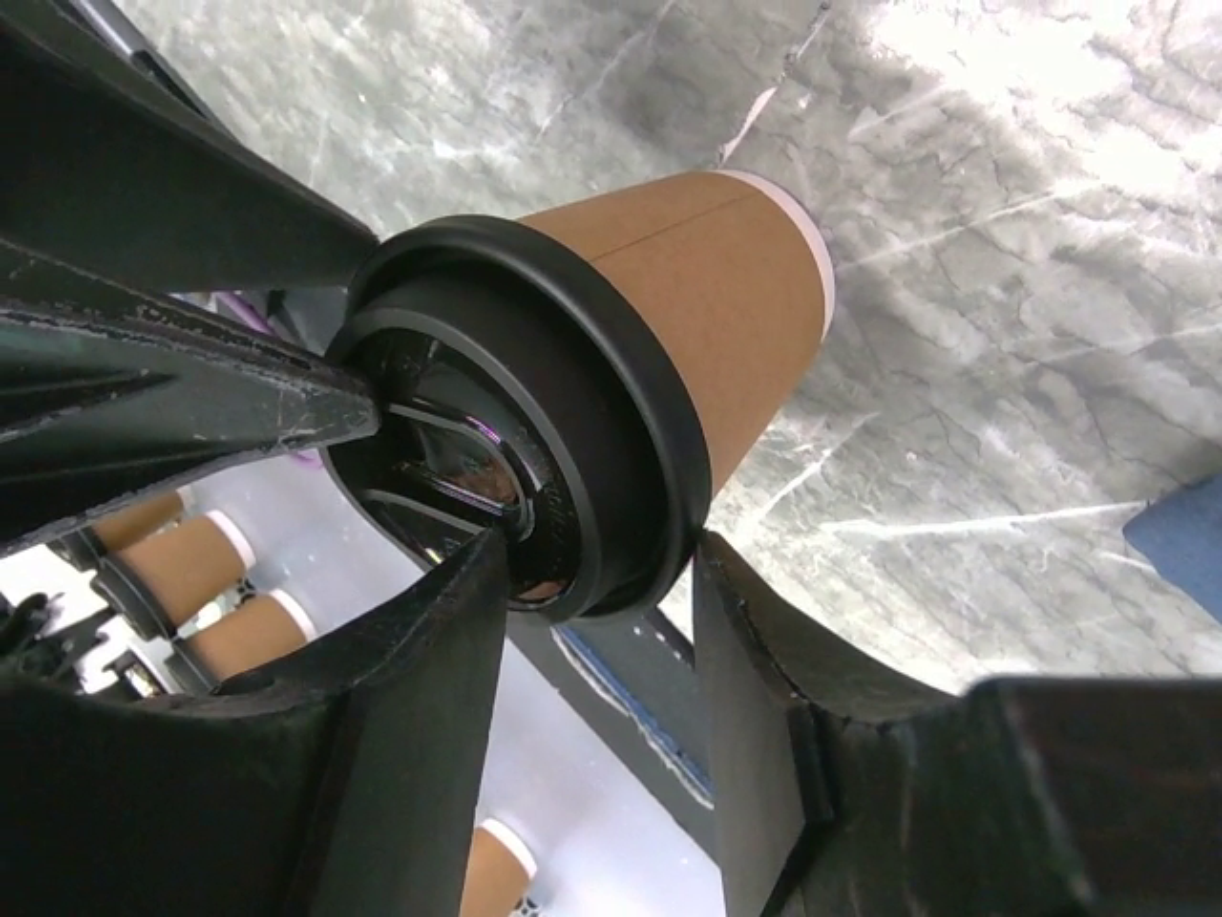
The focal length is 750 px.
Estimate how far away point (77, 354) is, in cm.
10.9
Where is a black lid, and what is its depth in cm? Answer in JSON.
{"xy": [541, 419], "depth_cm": 12.0}
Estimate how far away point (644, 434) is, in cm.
12.8
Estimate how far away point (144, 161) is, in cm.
13.7
